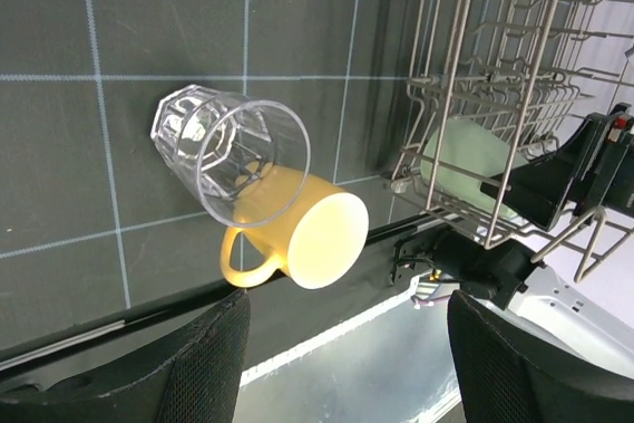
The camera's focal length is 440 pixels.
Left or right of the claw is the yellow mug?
left

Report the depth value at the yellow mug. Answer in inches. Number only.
12.7

